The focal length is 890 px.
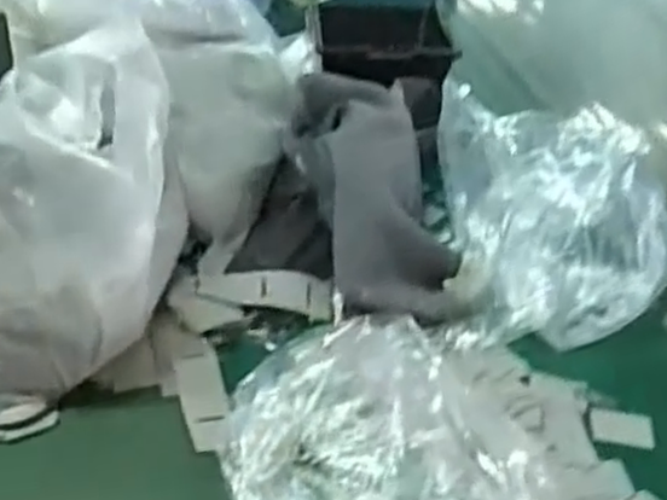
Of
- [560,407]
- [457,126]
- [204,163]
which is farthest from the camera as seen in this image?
[457,126]

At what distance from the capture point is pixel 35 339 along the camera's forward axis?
44.5 cm

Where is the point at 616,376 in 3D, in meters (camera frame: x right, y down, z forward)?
(0.165, 0.074, 0.530)

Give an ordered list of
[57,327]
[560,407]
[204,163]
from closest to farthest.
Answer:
[57,327], [560,407], [204,163]

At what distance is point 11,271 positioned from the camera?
0.44 meters

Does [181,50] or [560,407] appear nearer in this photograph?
[560,407]

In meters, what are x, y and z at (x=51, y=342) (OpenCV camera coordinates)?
(-0.143, 0.047, 0.448)

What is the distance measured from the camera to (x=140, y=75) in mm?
481

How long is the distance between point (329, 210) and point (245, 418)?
166 millimetres

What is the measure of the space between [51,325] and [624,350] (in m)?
0.34

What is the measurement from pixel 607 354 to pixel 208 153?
27.4cm

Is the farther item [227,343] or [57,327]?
[227,343]

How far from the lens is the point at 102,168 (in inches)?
16.65

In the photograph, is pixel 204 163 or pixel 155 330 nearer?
pixel 155 330

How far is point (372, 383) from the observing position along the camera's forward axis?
482mm

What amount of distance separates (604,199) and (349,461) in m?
0.24

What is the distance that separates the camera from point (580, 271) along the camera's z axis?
0.55 meters

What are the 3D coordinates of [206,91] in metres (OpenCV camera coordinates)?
(-0.083, -0.103, 0.578)

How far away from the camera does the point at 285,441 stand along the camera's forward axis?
0.46 meters

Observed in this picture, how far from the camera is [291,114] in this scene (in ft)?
1.94

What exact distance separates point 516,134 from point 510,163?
0.02m

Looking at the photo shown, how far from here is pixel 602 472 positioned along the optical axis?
474 mm

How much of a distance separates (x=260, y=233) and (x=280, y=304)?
0.07 meters
